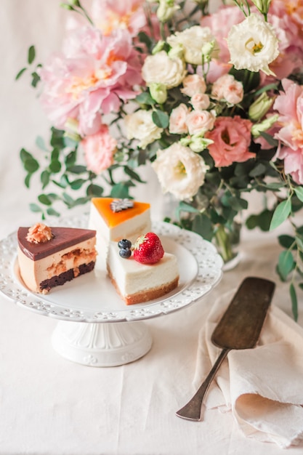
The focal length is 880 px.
Question: Out of the glass vase and the red strawberry located at (x=148, y=248), which one is the farther away?
Answer: the glass vase

Question: Find the distance between the pink peony located at (x=90, y=78) and the camera.
Answer: ~110.6 cm

Question: Depth reading at the cheesecake slice with strawberry located at (x=142, y=269)?
Answer: ~104.1 cm

Question: How far is the red strawberry located at (x=148, y=248) from the glass vase located at (x=229, y=243)?
Answer: ~28.6 cm

Question: How far into the scene is the cake server, counting from the camera?
Answer: ~110.8 cm

